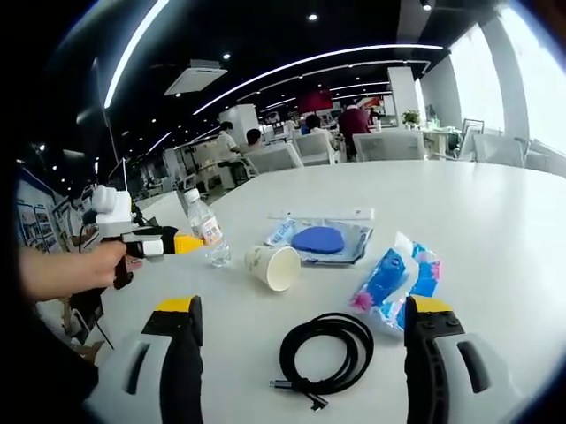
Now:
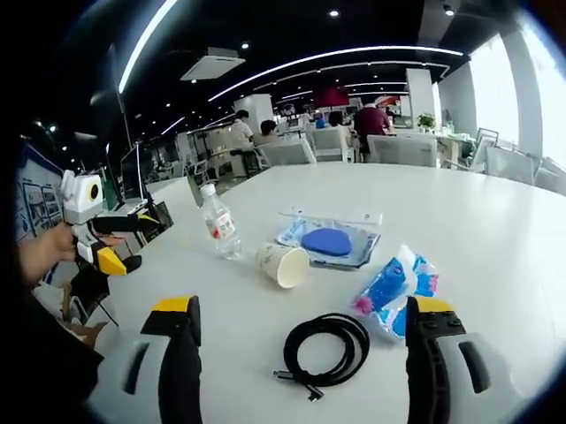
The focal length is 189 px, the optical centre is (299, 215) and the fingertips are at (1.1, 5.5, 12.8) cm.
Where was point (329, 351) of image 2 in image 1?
[329, 354]
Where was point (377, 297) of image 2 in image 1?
[376, 291]
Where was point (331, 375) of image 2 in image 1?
[333, 381]
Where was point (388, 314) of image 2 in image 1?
[390, 308]
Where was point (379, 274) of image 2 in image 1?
[376, 267]
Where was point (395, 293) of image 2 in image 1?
[396, 285]
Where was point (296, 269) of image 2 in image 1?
[287, 270]
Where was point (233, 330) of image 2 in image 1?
[226, 339]
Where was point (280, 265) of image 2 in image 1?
[269, 266]
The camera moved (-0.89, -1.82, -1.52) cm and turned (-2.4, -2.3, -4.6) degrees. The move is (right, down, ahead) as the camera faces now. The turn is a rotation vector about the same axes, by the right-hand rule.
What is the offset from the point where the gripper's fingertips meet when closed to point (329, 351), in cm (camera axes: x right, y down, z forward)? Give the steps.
In image 1: (329, 354)
Lens distortion: too large to triangulate
Estimated depth ≈ 20.4 cm
Right of the camera ≈ 4.0 cm
Down from the camera ≈ 18.4 cm
From the fingertips = (right, down, depth) − fingertips = (4.0, 18.4, 20.4) − (1.1, 5.5, 12.8) = (2.9, 12.9, 7.6) cm
Is that point where the fingertips would close? no
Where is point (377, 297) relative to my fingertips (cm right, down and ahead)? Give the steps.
In image 1: (376, 291)
Lens distortion: too large to triangulate
Estimated depth ≈ 24.9 cm
Right of the camera ≈ 11.7 cm
Down from the camera ≈ 12.4 cm
From the fingertips = (right, down, depth) − fingertips = (11.7, 12.4, 24.9) − (1.1, 5.5, 12.8) = (10.6, 6.9, 12.1) cm
Is that point where the fingertips would close? no
